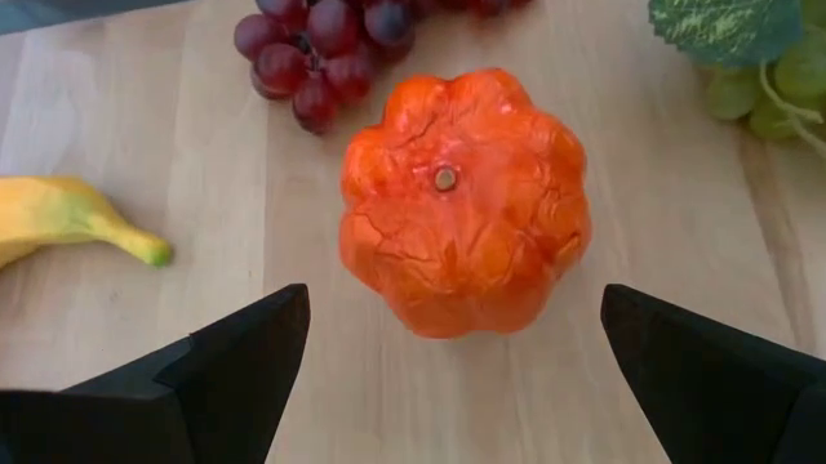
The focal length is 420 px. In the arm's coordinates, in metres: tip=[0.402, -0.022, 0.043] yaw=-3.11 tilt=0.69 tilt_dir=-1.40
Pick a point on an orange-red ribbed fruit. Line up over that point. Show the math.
Orange-red ribbed fruit: pixel (462, 199)
Where the gripper would land: (454, 308)
Offset right in the picture ≈ 0.003 m
Offset up in the picture ≈ 0.025 m
Picture right, in the arm's axes = (cos(yaw), sin(yaw)) = (cos(-3.11), sin(-3.11)) = (-1.000, -0.032)
Picture up, in the arm's axes = (-sin(yaw), cos(yaw)) = (0.032, -1.000)
Move = offset right · picture right + offset up · picture up = 0.003 · (-1.000, -0.032) + 0.025 · (0.032, -1.000) = (-0.002, -0.025) m
Target = tip + move = (0.402, -0.022) + (-0.002, -0.025) = (0.400, -0.047) m
Length of the move = √((-0.002)² + (-0.025)²) = 0.025 m
Lined up before moving (within 0.02 m)? 0.025 ≥ 0.02, so no
